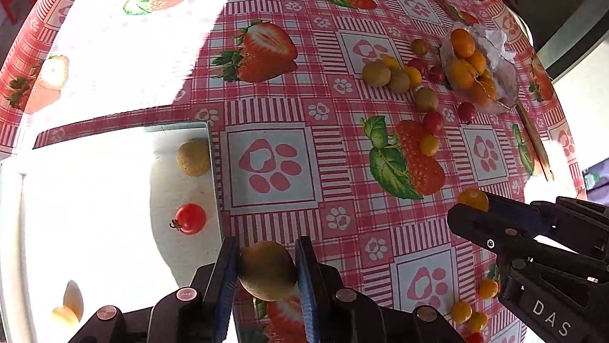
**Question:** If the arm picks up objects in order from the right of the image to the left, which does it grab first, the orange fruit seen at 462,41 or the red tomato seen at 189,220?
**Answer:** the orange fruit

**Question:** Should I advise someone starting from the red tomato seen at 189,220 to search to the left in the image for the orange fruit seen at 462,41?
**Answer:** no

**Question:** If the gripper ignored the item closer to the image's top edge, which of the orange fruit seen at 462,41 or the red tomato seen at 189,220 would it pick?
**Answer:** the red tomato

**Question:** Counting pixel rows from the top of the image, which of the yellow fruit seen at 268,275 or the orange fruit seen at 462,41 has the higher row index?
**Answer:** the yellow fruit

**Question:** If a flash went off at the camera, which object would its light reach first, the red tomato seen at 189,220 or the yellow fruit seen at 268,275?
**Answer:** the yellow fruit

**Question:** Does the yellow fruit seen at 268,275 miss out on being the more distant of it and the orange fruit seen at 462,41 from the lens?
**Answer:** yes

